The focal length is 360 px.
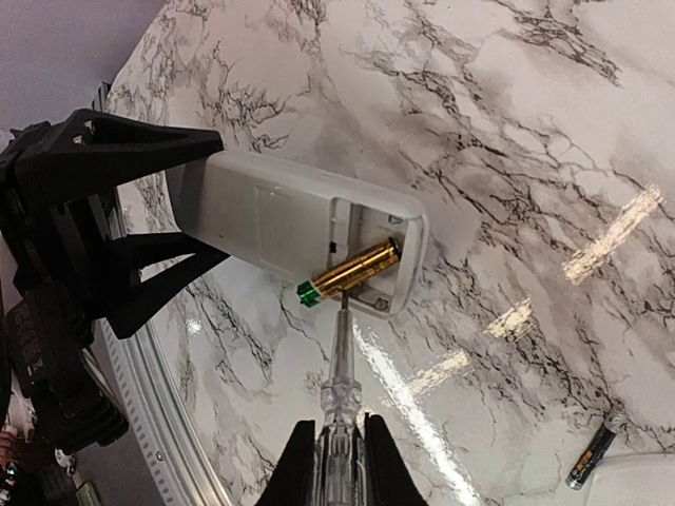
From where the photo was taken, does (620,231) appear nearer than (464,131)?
Yes

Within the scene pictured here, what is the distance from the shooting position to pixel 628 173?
0.12 metres

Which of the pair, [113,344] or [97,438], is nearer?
[97,438]

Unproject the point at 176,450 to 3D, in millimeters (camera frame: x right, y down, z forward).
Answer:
(-145, 191, 290)

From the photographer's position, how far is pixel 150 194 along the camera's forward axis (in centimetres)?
34.8

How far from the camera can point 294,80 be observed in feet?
0.81

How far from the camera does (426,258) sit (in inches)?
7.07

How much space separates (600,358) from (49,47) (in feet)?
2.55

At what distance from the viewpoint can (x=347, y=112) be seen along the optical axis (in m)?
0.22

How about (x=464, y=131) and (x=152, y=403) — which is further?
(x=152, y=403)

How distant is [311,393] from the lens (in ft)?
0.69

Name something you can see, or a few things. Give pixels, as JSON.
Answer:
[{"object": "clear-handled screwdriver", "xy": [340, 368]}]

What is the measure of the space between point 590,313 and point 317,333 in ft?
0.49

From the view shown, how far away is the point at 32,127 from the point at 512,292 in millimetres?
243

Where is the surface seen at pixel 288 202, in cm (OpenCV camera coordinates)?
(-1.6, -1.8, 13.9)

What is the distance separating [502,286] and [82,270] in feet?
0.63

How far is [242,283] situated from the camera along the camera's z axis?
253mm

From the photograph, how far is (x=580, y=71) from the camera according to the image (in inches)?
5.43
